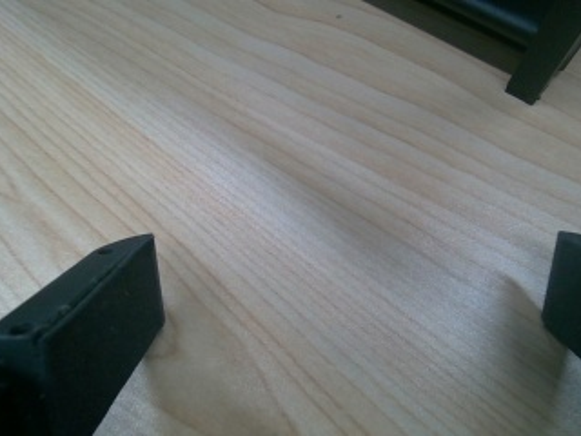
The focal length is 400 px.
Seen from the camera, the spot at pixel (202, 20) lies further off than the spot at pixel (407, 231) by about forty-three millimetres.
Comparing the spot at pixel (396, 193) with the spot at pixel (64, 49), the object at greater depth is the spot at pixel (64, 49).
From the viewpoint of this photo, the spot at pixel (140, 129) is one hundred twenty-five millimetres away.
The depth of the spot at pixel (523, 37) is one hundred twelve millimetres.
From the viewpoint of this photo, the spot at pixel (236, 168) is one hundred seventeen millimetres away.
